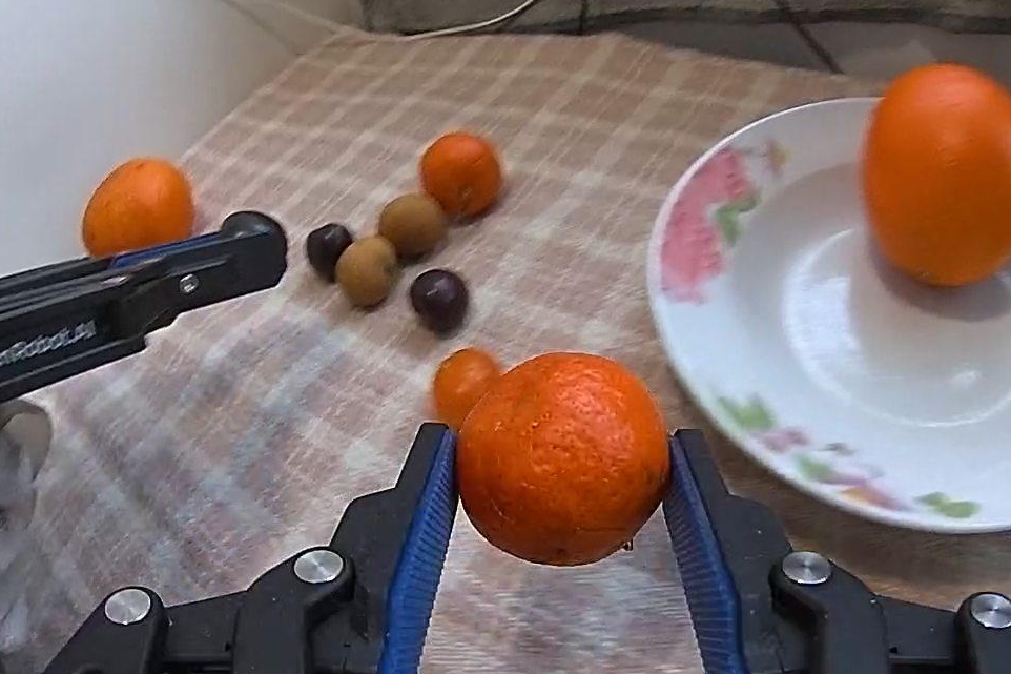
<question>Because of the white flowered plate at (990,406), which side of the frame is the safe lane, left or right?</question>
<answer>left</answer>
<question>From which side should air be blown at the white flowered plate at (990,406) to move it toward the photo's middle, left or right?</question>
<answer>right</answer>
